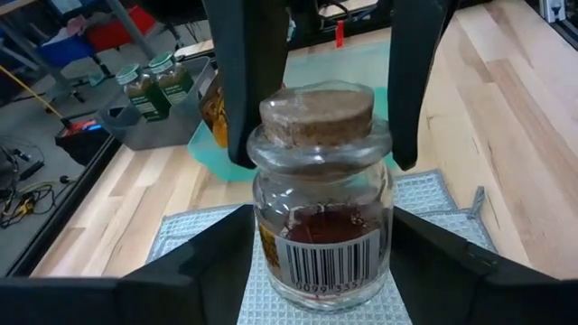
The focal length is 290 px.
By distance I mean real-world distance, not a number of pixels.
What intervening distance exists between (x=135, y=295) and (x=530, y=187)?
1.096 ft

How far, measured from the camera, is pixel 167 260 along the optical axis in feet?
0.213

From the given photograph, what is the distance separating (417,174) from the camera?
0.313 m

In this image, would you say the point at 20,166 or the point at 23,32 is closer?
the point at 20,166

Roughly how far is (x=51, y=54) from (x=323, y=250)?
3.926 m

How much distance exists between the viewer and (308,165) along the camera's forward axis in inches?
2.49

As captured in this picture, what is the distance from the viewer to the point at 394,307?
23.5 centimetres

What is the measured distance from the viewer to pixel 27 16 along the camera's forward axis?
2.978 metres

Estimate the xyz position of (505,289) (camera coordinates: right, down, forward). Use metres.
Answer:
(0.038, 0.022, 0.051)

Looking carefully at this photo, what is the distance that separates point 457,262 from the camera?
0.209ft

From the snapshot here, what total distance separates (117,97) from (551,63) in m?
0.671

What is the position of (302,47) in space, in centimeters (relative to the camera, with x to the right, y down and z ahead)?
(2.1, -24.1, 59.8)

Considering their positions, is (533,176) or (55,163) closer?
(533,176)

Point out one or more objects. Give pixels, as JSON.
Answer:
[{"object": "clear glass spice jar", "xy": [321, 236]}]

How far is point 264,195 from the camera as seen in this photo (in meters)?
0.075

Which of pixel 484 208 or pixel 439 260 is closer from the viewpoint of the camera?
pixel 439 260

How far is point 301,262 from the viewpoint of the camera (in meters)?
0.072

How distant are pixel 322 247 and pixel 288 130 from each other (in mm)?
29
